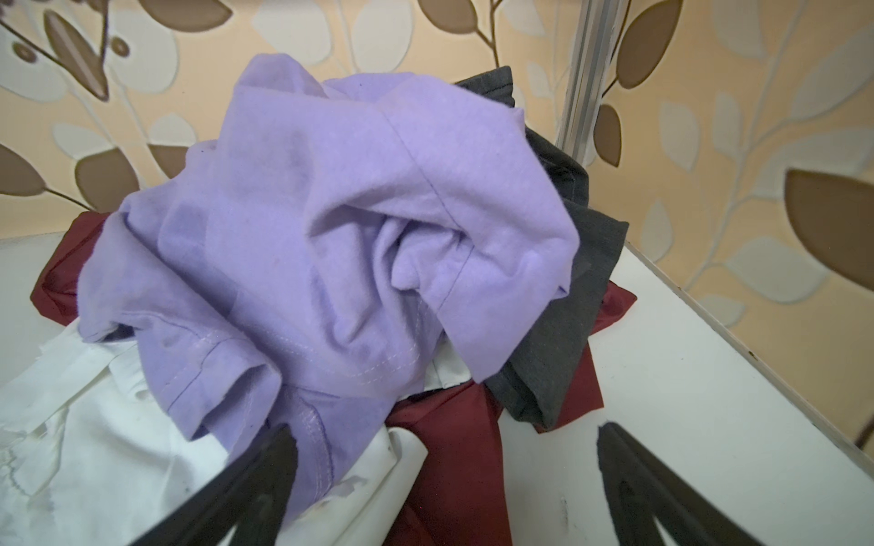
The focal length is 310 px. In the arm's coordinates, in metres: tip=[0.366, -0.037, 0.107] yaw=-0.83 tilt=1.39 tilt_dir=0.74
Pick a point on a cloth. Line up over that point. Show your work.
Cloth: pixel (529, 385)
Going straight down, the gripper lands at: (444, 534)
Error right in the image ~ 0.047 m
Error up in the image ~ 0.048 m
Image right, in the arm's axes = (cos(yaw), sin(yaw)) = (cos(-0.83), sin(-0.83)) = (0.675, -0.738)
Image up, in the arm's axes = (-sin(yaw), cos(yaw)) = (0.738, 0.675)
Move = error right * image right + error up * image up = 0.047 * (0.675, -0.738) + 0.048 * (0.738, 0.675) = (0.067, -0.002) m
Target = tip + move = (0.366, -0.037) + (0.067, -0.002) = (0.433, -0.039) m
Length of the move = sqrt(0.067**2 + (-0.002)**2) = 0.067 m
Lined up already (within 0.02 m)? 0.067 >= 0.02, so no
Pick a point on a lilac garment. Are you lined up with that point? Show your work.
Lilac garment: pixel (365, 222)
Going straight down, the gripper lands at: (444, 534)
Error right in the image ~ -0.029 m
Error up in the image ~ 0.066 m
Image right, in the arm's axes = (cos(yaw), sin(yaw)) = (cos(-0.83), sin(-0.83)) = (0.675, -0.738)
Image up, in the arm's axes = (-sin(yaw), cos(yaw)) = (0.738, 0.675)
Move = error right * image right + error up * image up = -0.029 * (0.675, -0.738) + 0.066 * (0.738, 0.675) = (0.029, 0.066) m
Target = tip + move = (0.366, -0.037) + (0.029, 0.066) = (0.395, 0.029) m
Length of the move = sqrt(0.029**2 + 0.066**2) = 0.072 m
Lined up (within 0.02 m)? 0.072 >= 0.02, so no
